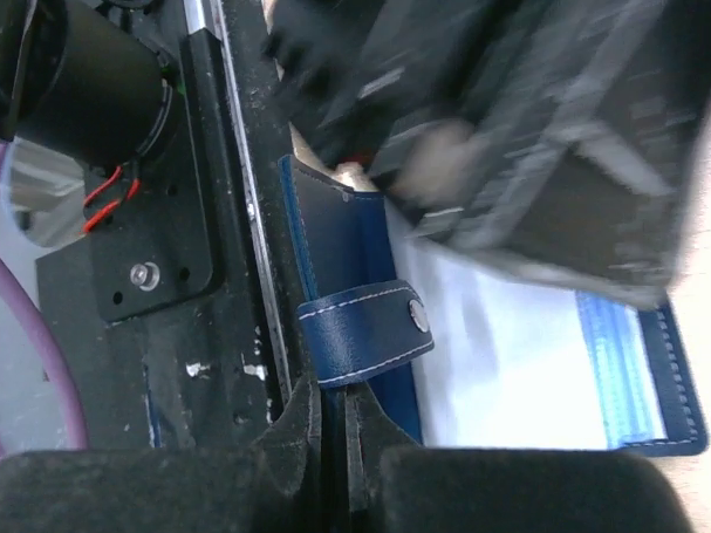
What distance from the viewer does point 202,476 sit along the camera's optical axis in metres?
0.036

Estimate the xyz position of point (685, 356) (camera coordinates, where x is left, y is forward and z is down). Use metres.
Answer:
(-0.098, 0.151, 0.027)

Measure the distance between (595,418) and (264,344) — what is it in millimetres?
128

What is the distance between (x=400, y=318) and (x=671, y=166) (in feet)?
0.219

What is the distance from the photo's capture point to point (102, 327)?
0.245 meters

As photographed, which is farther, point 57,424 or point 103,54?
point 57,424

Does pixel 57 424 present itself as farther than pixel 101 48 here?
Yes

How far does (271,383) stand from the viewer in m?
0.212

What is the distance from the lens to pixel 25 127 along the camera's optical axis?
0.640 ft

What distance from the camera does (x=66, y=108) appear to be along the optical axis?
0.199m

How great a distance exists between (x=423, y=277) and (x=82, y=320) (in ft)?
0.574

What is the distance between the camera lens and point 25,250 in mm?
279

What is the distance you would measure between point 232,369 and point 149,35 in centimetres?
17.7

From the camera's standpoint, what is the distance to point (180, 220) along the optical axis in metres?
0.229

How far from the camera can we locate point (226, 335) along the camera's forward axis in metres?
0.220

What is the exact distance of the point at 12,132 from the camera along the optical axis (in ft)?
0.584

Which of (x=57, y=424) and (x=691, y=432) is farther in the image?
(x=57, y=424)

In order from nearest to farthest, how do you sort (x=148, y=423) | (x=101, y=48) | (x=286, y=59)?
(x=286, y=59) → (x=101, y=48) → (x=148, y=423)

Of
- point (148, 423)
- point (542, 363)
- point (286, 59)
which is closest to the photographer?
point (286, 59)

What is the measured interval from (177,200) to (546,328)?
0.544 feet

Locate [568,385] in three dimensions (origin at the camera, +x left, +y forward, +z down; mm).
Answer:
(-70, 168, 40)

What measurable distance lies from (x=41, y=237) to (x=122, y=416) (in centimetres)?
11.5

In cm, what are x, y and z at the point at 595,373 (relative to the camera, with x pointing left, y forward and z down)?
(-7.7, 16.5, 3.4)
